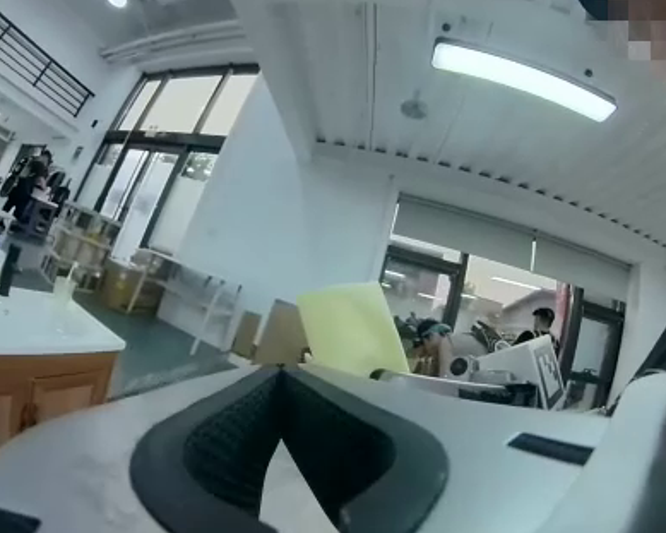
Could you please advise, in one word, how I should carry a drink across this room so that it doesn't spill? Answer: Steadily
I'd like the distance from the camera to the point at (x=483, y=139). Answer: 2.13 m
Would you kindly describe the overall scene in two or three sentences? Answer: This is a tilted view of a bright indoor workspace with white walls and large dark-framed windows. A pale table with a dark gripper-like shape is in the foreground, and a few people can be seen further back. There are also cardboard boxes and a wooden-fronted counter on the left side.
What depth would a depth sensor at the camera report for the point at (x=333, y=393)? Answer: 0.09 m
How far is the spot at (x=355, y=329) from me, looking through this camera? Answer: 0.16 m
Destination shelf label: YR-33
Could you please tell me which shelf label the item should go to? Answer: Shelf label YR-33
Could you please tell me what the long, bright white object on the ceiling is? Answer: A ceiling light
